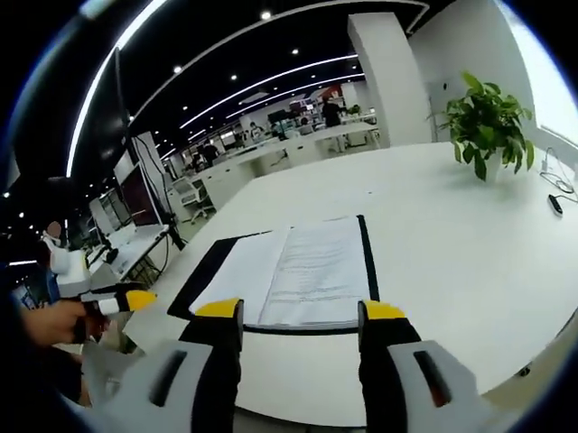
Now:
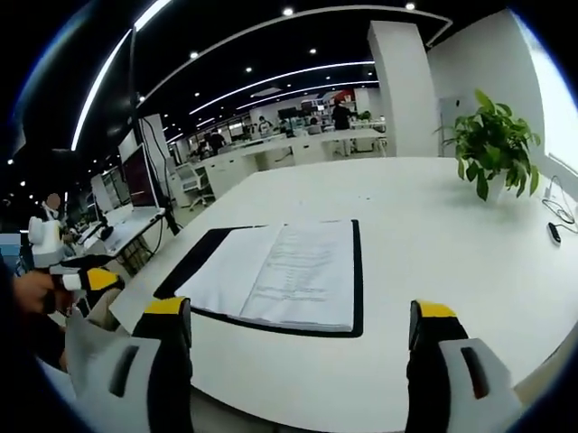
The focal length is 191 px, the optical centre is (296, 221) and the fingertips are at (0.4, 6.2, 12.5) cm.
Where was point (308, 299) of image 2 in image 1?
[325, 298]
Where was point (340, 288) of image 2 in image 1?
[354, 283]
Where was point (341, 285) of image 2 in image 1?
[355, 281]
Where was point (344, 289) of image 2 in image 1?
[359, 284]
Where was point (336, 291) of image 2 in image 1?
[351, 287]
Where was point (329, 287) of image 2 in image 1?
[343, 284]
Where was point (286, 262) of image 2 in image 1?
[299, 265]
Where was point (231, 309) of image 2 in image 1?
[249, 318]
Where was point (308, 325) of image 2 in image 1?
[328, 324]
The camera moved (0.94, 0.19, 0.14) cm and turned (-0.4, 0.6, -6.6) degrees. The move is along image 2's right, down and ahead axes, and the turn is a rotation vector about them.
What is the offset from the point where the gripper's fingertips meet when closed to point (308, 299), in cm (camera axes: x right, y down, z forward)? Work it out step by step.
Same point in image 1: (325, 298)
Lens distortion: small
Without the rotation = (325, 298) rotated by (0.4, -0.6, 6.6) degrees = (314, 299)
Parallax in x = 314 - 308 = 6 px, too small to triangulate
Depth ≈ 29.0 cm
Right of the camera ≈ 1.9 cm
Down from the camera ≈ 12.5 cm
From the fingertips = (right, down, depth) - fingertips = (1.9, 12.5, 29.0) - (0.4, 6.2, 12.5) = (1.5, 6.3, 16.5) cm
Between the fingers? no
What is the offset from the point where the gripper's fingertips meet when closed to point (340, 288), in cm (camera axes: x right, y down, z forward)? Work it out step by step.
Same point in image 1: (354, 283)
Lens distortion: small
Without the rotation = (354, 283) rotated by (0.4, -0.6, 6.6) degrees = (344, 287)
Parallax in x = 344 - 340 = 4 px, too small to triangulate
Depth ≈ 29.7 cm
Right of the camera ≈ 7.2 cm
Down from the camera ≈ 11.1 cm
From the fingertips = (right, down, depth) - fingertips = (7.2, 11.1, 29.7) - (0.4, 6.2, 12.5) = (6.8, 4.9, 17.2) cm
Between the fingers? no
